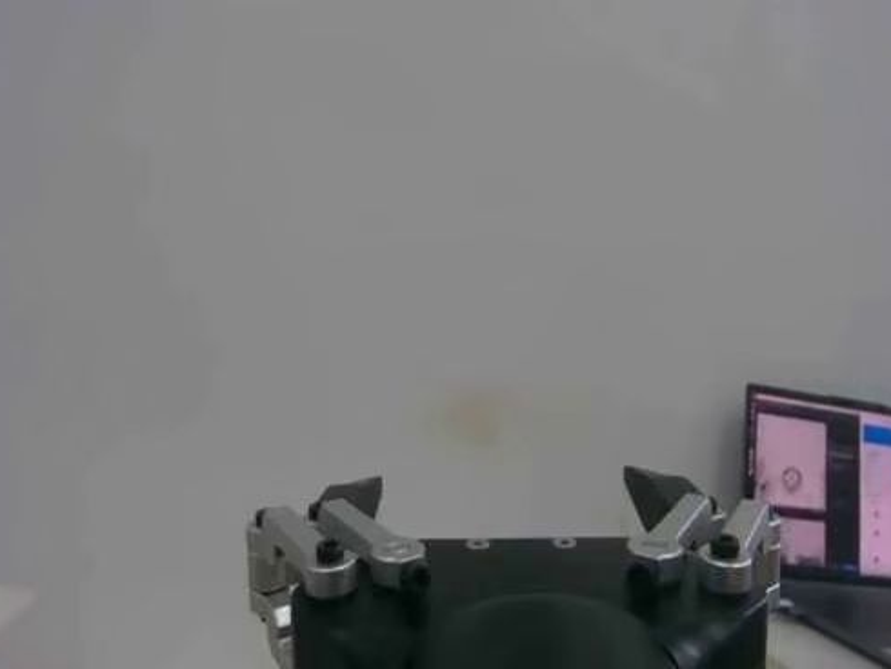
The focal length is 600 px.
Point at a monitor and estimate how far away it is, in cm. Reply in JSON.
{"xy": [851, 462], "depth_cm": 79.4}
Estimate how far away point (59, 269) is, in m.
0.653
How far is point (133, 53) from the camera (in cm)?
67.2
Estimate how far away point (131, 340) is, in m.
0.665
